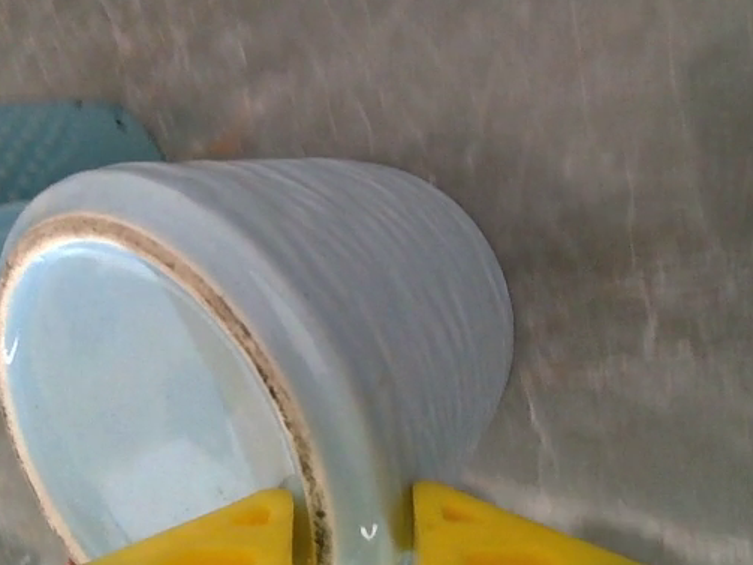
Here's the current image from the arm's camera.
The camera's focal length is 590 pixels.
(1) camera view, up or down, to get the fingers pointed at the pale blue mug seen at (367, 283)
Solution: Up.
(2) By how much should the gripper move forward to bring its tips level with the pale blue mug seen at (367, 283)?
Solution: 0.8 inches.
